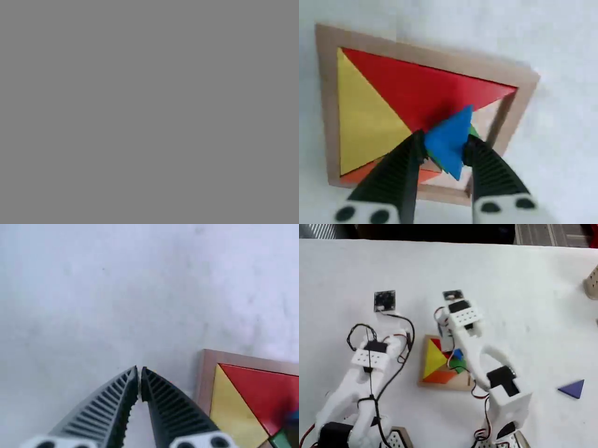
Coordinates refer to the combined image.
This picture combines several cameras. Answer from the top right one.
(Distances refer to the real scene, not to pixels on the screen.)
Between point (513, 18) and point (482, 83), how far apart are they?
36 mm

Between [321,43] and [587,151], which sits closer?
[321,43]

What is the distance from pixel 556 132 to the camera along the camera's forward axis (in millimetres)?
144

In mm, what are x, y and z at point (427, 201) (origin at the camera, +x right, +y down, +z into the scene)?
(-23, 78, 183)

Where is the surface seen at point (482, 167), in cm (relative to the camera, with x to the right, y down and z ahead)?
(1.3, 2.6, 9.8)

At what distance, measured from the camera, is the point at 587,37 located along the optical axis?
11.2 cm

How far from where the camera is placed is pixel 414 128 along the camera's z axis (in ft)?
0.42

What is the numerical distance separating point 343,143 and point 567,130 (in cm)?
14.7

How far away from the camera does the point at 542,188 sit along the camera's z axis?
17.3 cm

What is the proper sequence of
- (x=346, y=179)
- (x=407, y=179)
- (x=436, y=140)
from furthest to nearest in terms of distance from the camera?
(x=346, y=179) → (x=436, y=140) → (x=407, y=179)

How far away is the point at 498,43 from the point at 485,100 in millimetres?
31

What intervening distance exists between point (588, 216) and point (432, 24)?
212mm

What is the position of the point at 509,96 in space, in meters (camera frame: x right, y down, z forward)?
(0.032, -0.009, 0.123)

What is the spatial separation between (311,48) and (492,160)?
11.2cm

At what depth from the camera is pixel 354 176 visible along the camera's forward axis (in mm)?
149

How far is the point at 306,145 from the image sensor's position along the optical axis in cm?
14.7

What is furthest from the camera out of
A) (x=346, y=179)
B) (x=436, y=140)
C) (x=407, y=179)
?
(x=346, y=179)

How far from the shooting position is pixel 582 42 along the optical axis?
0.371 ft

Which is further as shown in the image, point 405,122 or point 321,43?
point 405,122

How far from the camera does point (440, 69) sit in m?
0.11

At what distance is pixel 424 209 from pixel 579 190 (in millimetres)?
132

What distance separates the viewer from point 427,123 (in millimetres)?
127

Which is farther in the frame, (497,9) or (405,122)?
(405,122)
